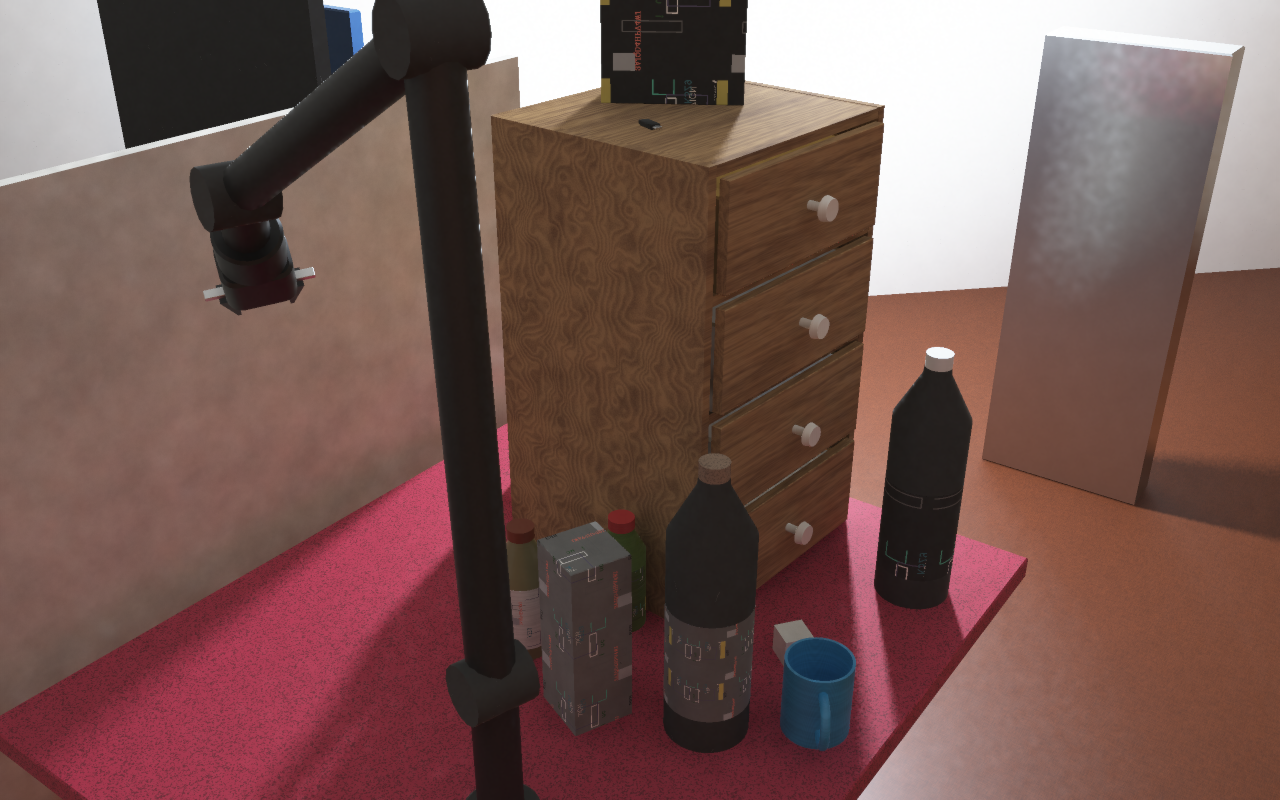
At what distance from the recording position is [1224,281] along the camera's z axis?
4398 mm

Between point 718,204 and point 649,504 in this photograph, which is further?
point 649,504

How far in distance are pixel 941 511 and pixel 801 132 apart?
452 millimetres

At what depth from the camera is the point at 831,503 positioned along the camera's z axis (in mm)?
1526

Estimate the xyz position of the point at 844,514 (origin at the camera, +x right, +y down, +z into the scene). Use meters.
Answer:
(0.263, 0.147, 1.565)

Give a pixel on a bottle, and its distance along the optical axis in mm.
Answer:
(923, 487), 1355 mm

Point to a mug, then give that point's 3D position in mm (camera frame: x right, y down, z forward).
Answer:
[815,701], at (172, 296, 1195)

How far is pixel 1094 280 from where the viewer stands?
2.887m

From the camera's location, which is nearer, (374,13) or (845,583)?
(374,13)

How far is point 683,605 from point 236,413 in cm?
65.3

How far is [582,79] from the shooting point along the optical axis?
147.70 inches

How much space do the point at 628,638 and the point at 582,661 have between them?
53mm

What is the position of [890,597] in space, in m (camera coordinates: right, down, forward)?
(0.295, 0.233, 1.437)

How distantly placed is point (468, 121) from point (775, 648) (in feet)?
2.456

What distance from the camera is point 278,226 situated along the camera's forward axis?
1121 mm

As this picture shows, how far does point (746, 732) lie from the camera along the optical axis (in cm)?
124.1

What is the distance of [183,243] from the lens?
1357 millimetres

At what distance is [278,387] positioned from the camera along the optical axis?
152.6cm

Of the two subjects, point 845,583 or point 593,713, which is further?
point 845,583
